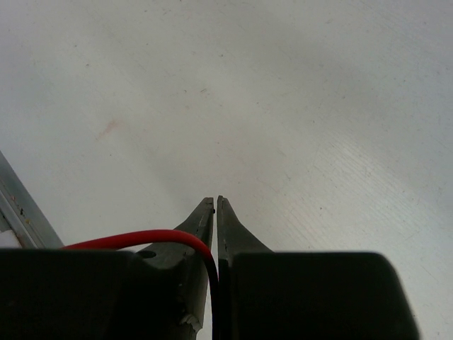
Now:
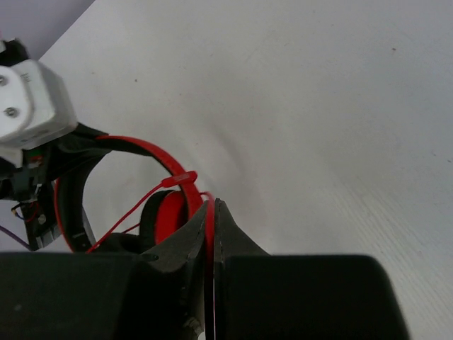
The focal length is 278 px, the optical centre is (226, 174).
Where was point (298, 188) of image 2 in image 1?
[390, 84]
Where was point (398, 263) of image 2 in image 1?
out of view
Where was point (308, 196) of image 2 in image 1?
[408, 91]
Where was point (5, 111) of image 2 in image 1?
out of view
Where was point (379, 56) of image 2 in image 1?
out of view
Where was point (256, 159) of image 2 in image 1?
[320, 60]
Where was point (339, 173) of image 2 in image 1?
[439, 56]
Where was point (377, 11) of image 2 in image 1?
out of view
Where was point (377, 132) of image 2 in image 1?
out of view
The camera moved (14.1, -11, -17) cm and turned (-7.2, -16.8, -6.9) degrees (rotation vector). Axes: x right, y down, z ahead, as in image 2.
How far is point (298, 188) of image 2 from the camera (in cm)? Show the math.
In image 1: (390, 84)
Lens distortion: small
Corrected for the turn = (390, 84) rotated by (7.2, 16.8, 6.9) degrees = (560, 44)
Parallax in x = 560 − 298 = 262 px
Pixels from centre = 560 − 226 = 334 px
Depth = (focal length × move right − pixels from centre × move ahead) / parallax = (278 × 14.1 − 334 × (-17)) / 262 = (3919.8 − (-5678)) / 262 = 9597.8 / 262 = 36.6 cm
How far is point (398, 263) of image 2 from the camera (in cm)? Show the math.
In image 1: out of view, so can't triangulate
Depth by eye ≈ 30.7 cm
